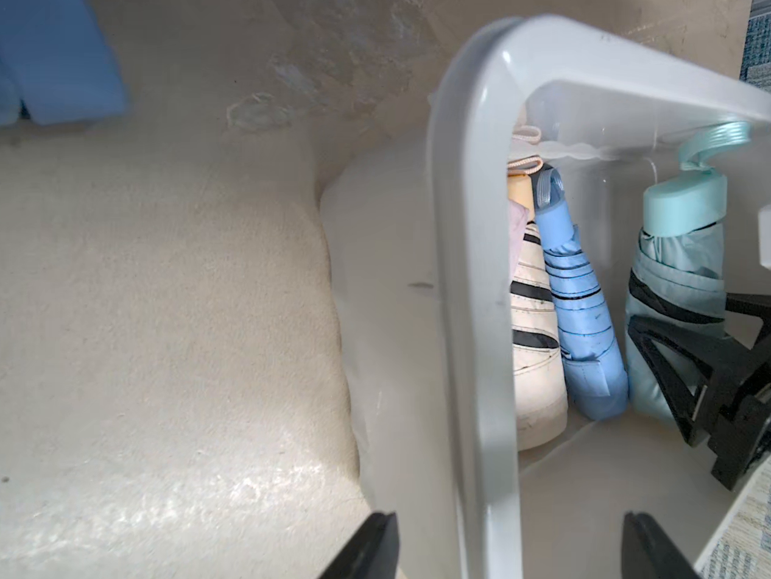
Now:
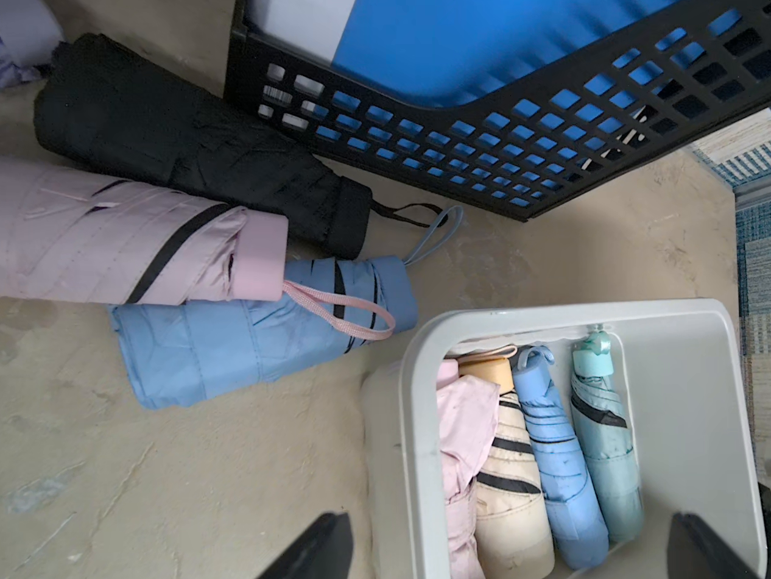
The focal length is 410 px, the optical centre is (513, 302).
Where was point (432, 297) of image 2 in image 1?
[202, 53]
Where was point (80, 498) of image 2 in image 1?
out of view
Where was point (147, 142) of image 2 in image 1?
out of view
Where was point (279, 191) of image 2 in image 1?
out of view
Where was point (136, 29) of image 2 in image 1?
out of view
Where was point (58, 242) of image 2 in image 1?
out of view
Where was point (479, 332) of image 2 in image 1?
moved
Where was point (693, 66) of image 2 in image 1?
out of view
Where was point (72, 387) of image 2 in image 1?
out of view
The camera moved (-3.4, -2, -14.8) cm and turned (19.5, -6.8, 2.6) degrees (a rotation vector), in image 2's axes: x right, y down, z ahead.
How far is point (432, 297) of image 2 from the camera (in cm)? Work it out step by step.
In image 1: (202, 53)
Lens distortion: small, but non-square pixels can throw off triangulation
Depth ≈ 33.8 cm
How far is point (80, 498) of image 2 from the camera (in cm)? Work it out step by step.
In image 1: out of view, so can't triangulate
Depth ≈ 20.4 cm
